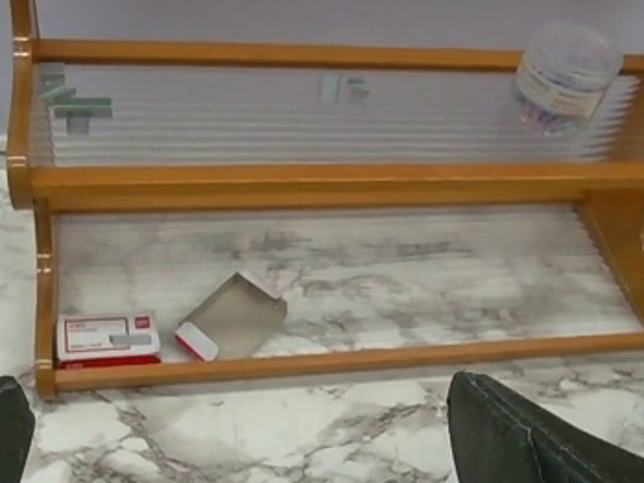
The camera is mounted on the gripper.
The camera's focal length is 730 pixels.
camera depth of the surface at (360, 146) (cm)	46.3
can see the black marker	N
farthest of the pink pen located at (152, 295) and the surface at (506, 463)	no pink pen in this image
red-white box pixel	(109, 338)
